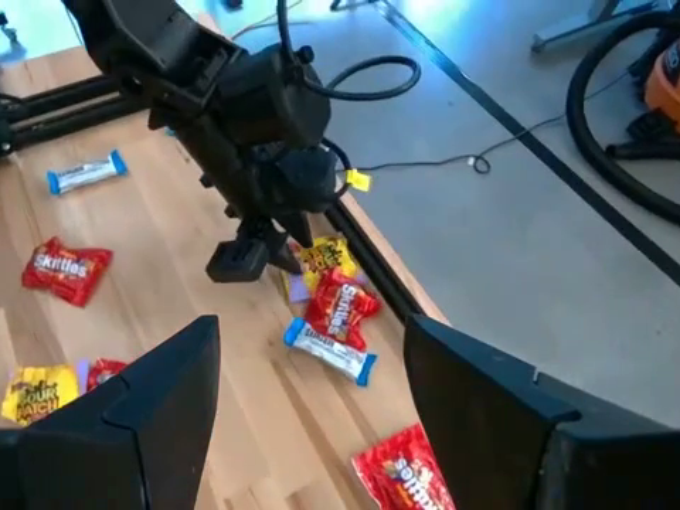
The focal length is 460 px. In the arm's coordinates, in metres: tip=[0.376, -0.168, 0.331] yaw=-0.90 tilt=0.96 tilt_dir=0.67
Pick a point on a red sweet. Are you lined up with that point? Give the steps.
Red sweet: pixel (343, 305)
Where the gripper would land if lowered straight down: (286, 503)
Gap right in the image ≈ 0.059 m
Gap up in the image ≈ 0.178 m
Image right, in the arm's axes = (cos(yaw), sin(yaw)) = (cos(-0.90), sin(-0.90)) = (0.622, -0.783)
Image up, in the arm's axes = (-sin(yaw), cos(yaw)) = (0.783, 0.622)
Move = gap right · image right + gap up · image up = 0.059 · (0.622, -0.783) + 0.178 · (0.783, 0.622) = (0.176, 0.065) m
Target = tip + move = (0.376, -0.168) + (0.176, 0.065) = (0.552, -0.103) m
Distance to move = √(0.176² + 0.065²) = 0.188 m
Lined up (within 0.02 m)? 0.188 ≥ 0.02, so no
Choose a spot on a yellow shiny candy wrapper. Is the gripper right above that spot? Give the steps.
Yellow shiny candy wrapper: pixel (44, 390)
Where the gripper would land if lowered straight down: (286, 503)
Gap right in the image ≈ -0.224 m
Gap up in the image ≈ 0.088 m
Image right, in the arm's axes = (cos(yaw), sin(yaw)) = (cos(-0.90), sin(-0.90)) = (0.622, -0.783)
Image up, in the arm's axes = (-sin(yaw), cos(yaw)) = (0.783, 0.622)
Move = gap right · image right + gap up · image up = -0.224 · (0.622, -0.783) + 0.088 · (0.783, 0.622) = (-0.070, 0.230) m
Target = tip + move = (0.376, -0.168) + (-0.070, 0.230) = (0.306, 0.062) m
Distance to move = √((-0.070)² + 0.230²) = 0.240 m
Lined up (within 0.02 m)? 0.240 ≥ 0.02, so no
